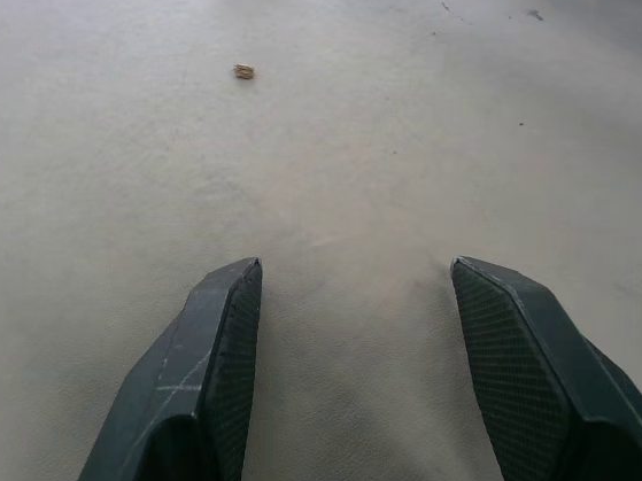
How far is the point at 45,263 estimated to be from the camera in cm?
10.9

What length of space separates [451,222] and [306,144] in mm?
50

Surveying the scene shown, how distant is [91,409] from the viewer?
0.091 meters

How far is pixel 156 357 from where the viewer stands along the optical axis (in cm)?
6.7

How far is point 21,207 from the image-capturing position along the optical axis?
4.69 inches

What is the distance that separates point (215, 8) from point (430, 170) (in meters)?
0.118

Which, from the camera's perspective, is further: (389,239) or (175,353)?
(389,239)

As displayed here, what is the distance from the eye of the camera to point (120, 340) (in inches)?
3.92

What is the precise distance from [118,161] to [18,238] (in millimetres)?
34

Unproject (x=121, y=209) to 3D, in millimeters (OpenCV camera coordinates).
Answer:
(-53, -8, 120)

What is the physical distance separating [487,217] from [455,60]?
0.085 meters

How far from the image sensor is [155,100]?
0.149 meters

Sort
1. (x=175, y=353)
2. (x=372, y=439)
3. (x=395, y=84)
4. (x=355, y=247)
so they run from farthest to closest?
(x=395, y=84) > (x=355, y=247) > (x=372, y=439) > (x=175, y=353)

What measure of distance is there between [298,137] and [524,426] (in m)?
0.103

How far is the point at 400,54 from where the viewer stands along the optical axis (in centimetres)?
18.0

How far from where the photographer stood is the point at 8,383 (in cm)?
9.2

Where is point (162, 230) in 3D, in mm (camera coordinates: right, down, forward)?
(-41, -3, 118)

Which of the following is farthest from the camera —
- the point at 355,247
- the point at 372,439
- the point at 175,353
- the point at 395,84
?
the point at 395,84

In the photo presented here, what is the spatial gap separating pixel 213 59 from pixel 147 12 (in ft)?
0.142

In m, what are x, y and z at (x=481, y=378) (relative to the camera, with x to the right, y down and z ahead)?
(0.031, 0.027, 0.088)

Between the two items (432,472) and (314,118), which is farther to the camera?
(314,118)

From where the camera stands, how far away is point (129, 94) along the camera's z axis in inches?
5.89
